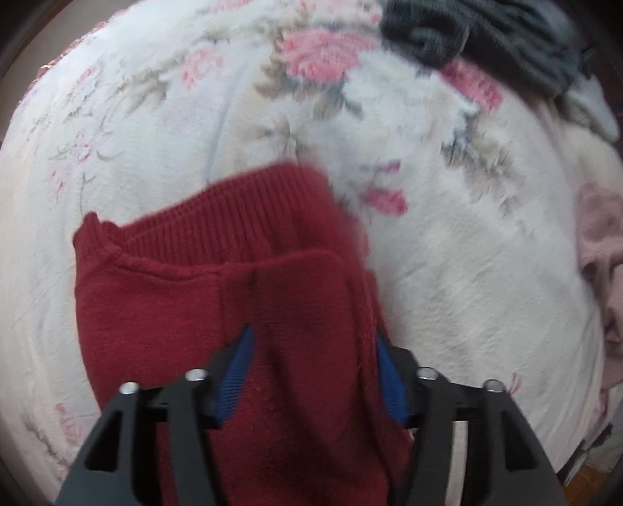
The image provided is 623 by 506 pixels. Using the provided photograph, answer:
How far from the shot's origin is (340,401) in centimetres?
11.7

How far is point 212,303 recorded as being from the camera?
0.465ft

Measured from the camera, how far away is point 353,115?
197 millimetres

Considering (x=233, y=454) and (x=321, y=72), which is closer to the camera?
(x=233, y=454)

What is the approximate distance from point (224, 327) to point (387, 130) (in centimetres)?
20.7

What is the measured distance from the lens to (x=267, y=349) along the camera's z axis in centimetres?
13.6

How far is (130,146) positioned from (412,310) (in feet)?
1.133

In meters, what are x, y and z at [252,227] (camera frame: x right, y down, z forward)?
(-0.040, -0.017, 0.162)

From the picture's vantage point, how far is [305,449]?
11.2cm

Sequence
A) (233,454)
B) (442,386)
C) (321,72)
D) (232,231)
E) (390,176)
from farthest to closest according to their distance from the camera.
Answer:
(321,72), (390,176), (232,231), (233,454), (442,386)

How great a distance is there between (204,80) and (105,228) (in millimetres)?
209

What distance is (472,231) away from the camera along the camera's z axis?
178 millimetres

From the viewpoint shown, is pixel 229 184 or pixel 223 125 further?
pixel 223 125

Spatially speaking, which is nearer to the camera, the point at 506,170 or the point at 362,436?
the point at 362,436

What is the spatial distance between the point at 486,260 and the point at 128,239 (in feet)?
1.021

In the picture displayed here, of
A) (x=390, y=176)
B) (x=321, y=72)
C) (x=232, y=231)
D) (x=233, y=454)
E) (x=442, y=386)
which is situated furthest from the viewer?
(x=321, y=72)

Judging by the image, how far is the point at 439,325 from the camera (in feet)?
0.543

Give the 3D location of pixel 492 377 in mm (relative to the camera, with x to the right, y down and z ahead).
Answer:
(171, 114, 157)

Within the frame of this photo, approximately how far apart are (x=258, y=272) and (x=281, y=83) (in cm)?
20.4

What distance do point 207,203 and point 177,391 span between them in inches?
5.67

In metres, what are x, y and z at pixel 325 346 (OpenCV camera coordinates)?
(0.008, 0.052, 0.127)

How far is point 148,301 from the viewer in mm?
141

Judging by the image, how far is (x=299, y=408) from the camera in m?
0.118
